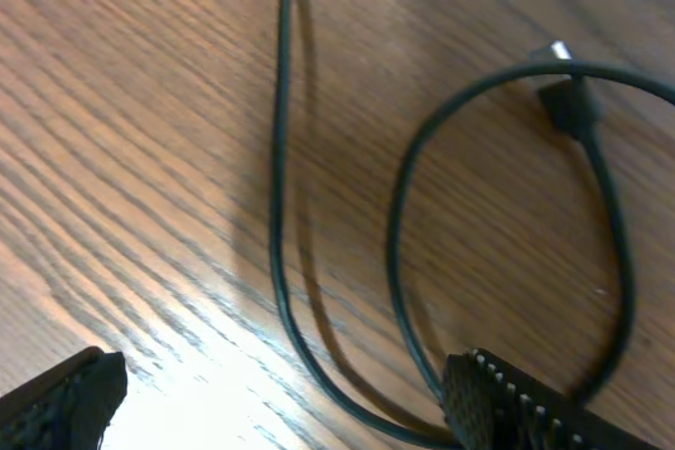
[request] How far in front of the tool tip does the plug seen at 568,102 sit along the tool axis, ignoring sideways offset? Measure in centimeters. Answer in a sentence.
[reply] For the fingertips to be even with the plug seen at 568,102, the arm must advance 8.3 cm.
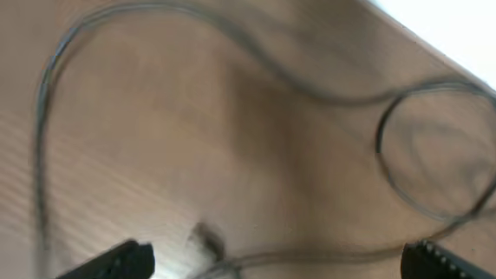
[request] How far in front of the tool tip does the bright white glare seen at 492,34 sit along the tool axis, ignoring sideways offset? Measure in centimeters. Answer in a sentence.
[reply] For the fingertips to be even with the bright white glare seen at 492,34, the arm must advance 20.7 cm.
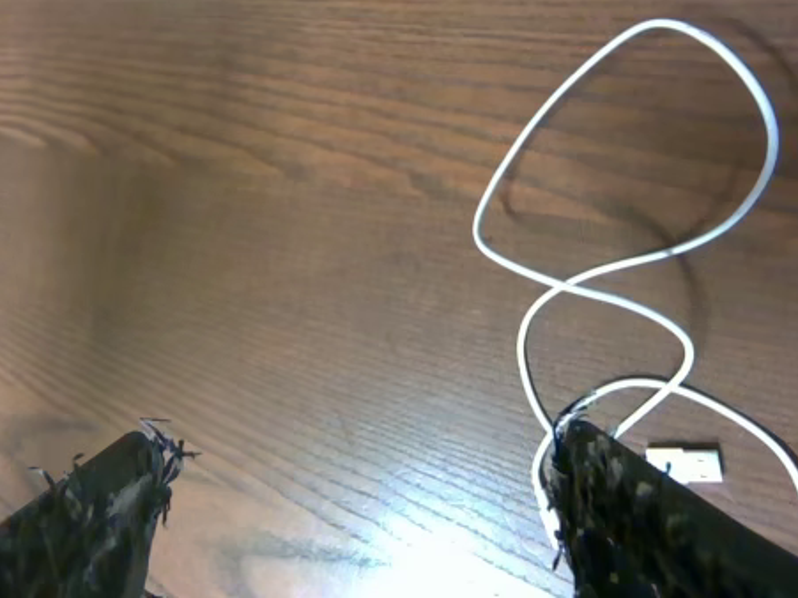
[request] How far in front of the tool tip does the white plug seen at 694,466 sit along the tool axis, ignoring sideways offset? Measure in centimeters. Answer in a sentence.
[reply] For the fingertips to be even with the white plug seen at 694,466, the arm must advance 10.7 cm.
